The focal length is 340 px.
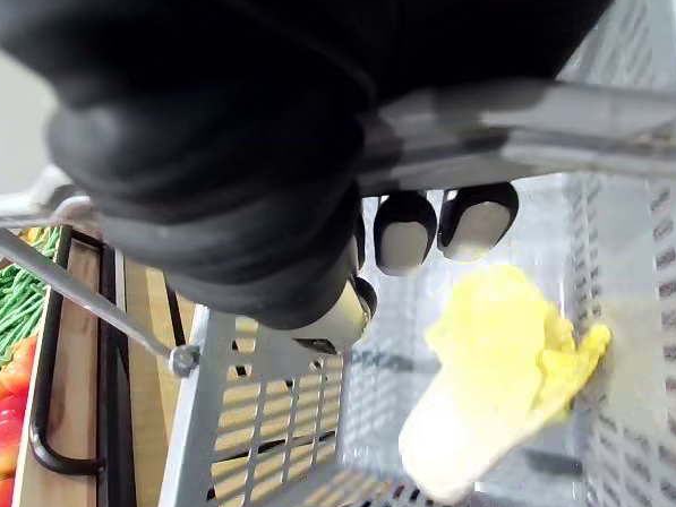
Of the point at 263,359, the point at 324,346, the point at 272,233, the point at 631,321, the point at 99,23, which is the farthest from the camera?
the point at 263,359

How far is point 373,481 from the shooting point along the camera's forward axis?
0.886 feet

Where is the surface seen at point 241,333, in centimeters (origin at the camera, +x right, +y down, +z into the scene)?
(-6.4, 5.3, 22.6)

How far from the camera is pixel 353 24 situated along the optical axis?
47 mm

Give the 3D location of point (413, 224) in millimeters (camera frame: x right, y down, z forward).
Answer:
(22, -8, 98)

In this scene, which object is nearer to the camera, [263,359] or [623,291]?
[623,291]

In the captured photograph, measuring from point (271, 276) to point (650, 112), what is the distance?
77mm

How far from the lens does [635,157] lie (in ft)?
0.222

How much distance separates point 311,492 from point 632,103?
278 millimetres

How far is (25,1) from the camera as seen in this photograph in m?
0.033

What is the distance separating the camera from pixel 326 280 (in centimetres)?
7.7

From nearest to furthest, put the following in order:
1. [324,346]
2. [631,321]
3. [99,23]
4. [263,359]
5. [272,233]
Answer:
1. [99,23]
2. [272,233]
3. [324,346]
4. [631,321]
5. [263,359]

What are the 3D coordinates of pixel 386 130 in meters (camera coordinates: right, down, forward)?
(0.010, -0.025, 0.069)

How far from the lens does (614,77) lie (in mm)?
163

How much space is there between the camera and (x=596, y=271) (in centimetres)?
19.8

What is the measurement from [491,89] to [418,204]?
0.038 m

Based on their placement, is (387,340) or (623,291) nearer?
(623,291)

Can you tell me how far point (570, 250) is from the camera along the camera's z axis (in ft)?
0.823

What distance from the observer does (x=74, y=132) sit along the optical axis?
0.044 m

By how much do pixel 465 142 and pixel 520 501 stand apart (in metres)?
0.277

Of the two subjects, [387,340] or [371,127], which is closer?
[371,127]

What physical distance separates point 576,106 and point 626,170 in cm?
2.0

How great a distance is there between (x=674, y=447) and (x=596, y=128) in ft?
0.429
